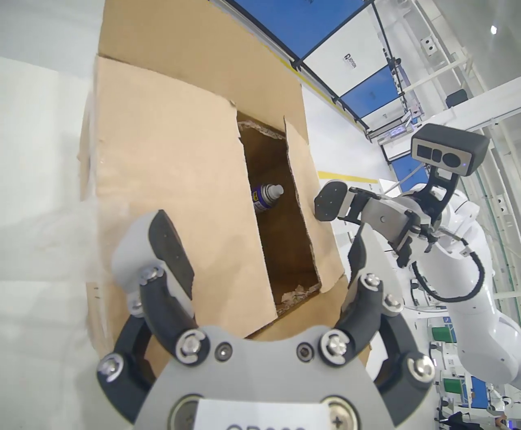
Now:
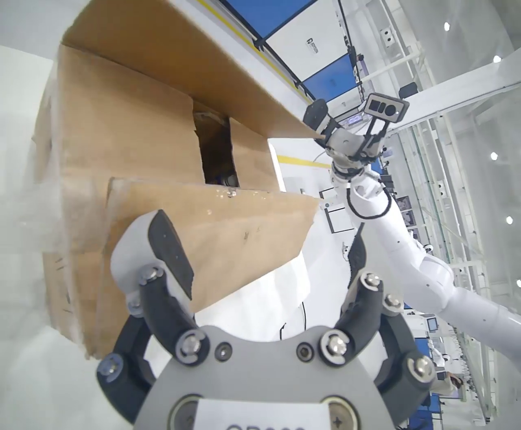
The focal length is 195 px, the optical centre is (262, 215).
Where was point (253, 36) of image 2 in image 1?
[290, 57]
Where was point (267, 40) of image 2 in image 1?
[304, 60]
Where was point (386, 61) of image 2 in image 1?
[429, 70]
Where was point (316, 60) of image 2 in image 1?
[354, 74]
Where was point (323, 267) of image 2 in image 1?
hidden
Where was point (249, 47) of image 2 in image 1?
[287, 68]
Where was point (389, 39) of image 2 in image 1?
[431, 47]
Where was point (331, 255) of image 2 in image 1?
hidden
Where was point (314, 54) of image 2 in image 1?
[352, 69]
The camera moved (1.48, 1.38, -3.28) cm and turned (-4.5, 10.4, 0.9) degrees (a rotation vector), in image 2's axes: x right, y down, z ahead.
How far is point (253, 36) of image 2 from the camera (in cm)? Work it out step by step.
Same point in image 1: (290, 57)
Lens distortion: too large to triangulate
Estimated depth ≈ 226.8 cm
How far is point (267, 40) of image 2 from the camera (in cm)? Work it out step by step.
Same point in image 1: (304, 60)
Lens distortion: too large to triangulate
Estimated depth ≈ 237.3 cm
